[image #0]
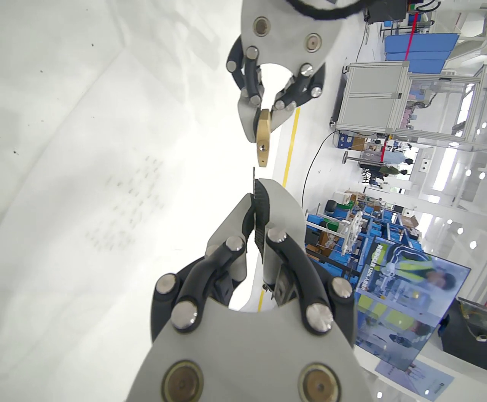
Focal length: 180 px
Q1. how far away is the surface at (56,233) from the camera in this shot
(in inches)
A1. 7.6

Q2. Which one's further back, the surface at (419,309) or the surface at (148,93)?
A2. surface at (419,309)

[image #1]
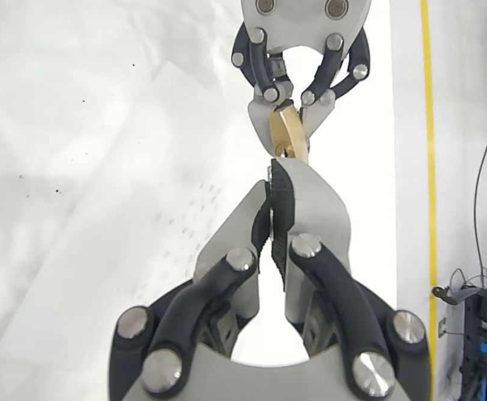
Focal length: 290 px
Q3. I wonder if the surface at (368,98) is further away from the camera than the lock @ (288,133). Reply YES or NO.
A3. YES

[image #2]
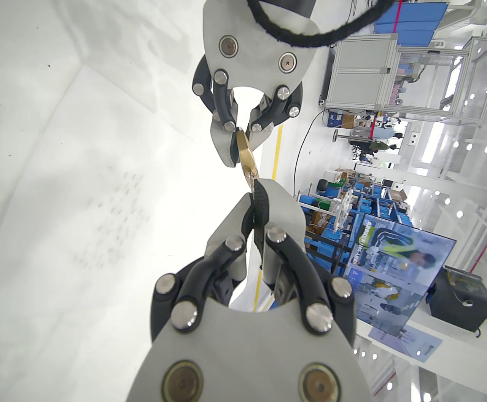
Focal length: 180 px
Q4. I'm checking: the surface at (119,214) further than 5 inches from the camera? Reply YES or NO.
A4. YES

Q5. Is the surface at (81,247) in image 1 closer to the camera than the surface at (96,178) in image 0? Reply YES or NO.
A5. NO

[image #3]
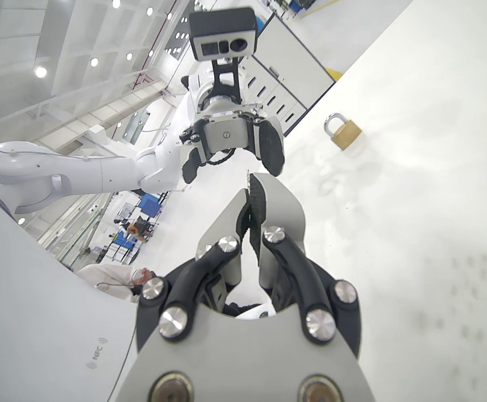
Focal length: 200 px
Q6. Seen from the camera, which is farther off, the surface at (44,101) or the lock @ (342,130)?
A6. surface at (44,101)

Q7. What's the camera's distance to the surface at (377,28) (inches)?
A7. 74.3

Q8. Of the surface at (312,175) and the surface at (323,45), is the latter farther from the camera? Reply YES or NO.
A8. YES

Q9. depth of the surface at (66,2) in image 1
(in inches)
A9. 9.4

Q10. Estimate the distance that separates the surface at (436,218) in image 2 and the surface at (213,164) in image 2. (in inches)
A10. 296.0

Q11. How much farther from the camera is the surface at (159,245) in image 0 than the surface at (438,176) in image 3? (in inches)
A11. 4.4

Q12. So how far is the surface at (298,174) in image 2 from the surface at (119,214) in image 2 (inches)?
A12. 113.6

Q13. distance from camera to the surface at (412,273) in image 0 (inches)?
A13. 62.5

